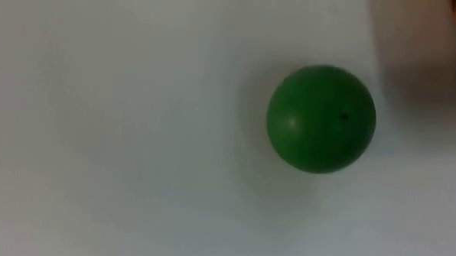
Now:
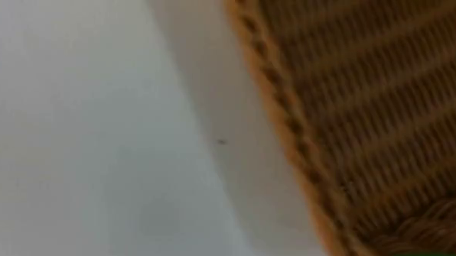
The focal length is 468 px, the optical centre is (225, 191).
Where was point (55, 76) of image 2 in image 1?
out of view
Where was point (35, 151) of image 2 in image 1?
out of view
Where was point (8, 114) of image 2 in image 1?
out of view
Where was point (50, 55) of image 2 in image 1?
out of view
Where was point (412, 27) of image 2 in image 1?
out of view
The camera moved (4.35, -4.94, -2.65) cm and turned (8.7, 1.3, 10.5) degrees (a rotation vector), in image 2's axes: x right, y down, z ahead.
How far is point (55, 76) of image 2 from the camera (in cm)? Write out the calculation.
Match in image 1: out of view, so can't triangulate
Depth by eye ≈ 24.4 cm
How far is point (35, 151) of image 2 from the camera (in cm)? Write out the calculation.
Match in image 1: out of view, so can't triangulate
Depth by eye ≈ 24.0 cm
